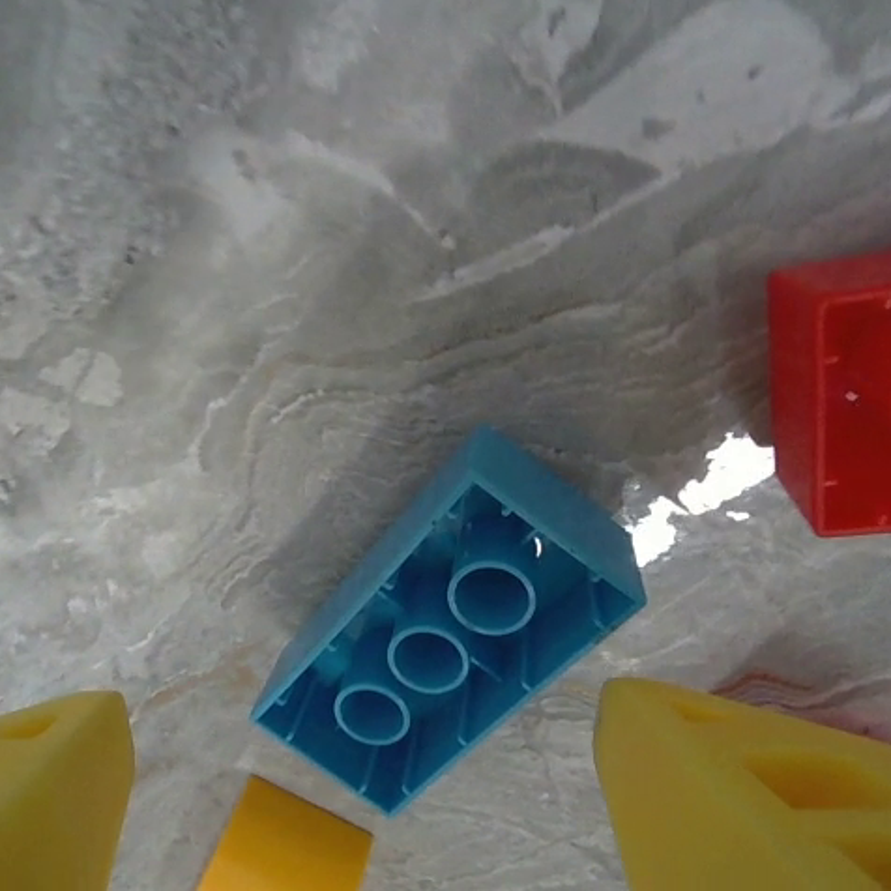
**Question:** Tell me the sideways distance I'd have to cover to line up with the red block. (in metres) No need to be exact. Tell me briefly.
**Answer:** About 0.06 m to the right, I think.

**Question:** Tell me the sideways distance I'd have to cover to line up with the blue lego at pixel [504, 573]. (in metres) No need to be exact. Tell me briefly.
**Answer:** About 0.02 m to the right, I think.

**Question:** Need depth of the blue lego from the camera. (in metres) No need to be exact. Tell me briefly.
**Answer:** About 0.12 m.

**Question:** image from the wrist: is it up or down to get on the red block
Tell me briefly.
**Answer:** In the picture, up.

